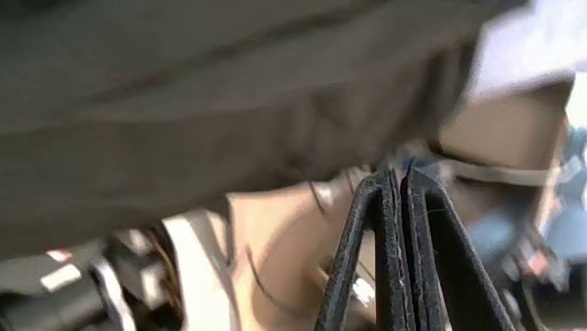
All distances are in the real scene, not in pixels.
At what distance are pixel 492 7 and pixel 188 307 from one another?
0.688 m

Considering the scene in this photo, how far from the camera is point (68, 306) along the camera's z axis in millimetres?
757

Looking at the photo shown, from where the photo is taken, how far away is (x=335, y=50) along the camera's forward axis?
0.296 m

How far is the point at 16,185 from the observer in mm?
228

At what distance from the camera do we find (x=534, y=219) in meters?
1.332

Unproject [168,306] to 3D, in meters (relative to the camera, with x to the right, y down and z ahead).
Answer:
(-0.206, 0.234, 0.912)

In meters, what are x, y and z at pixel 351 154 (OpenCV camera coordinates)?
(0.049, -0.010, 0.454)

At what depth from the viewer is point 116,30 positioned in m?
0.194

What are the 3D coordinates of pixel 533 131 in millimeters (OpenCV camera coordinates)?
(606, -88, 1319)

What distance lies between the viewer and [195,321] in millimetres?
907

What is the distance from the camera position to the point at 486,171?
143.3 cm

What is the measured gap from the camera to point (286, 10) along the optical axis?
0.847 feet

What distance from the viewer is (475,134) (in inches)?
56.13

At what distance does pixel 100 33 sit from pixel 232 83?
74mm
